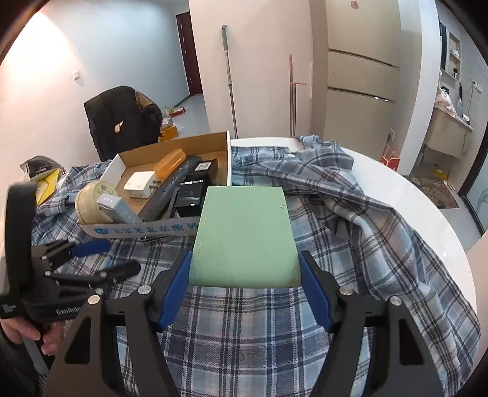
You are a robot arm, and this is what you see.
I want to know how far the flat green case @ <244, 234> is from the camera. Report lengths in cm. 13.0 centimetres
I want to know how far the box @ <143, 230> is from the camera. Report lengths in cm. 21.1 centimetres
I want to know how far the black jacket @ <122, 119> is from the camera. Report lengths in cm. 111.6 centimetres
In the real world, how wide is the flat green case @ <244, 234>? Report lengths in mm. 68 millimetres
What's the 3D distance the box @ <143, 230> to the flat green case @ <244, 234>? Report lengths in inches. 5.9 inches
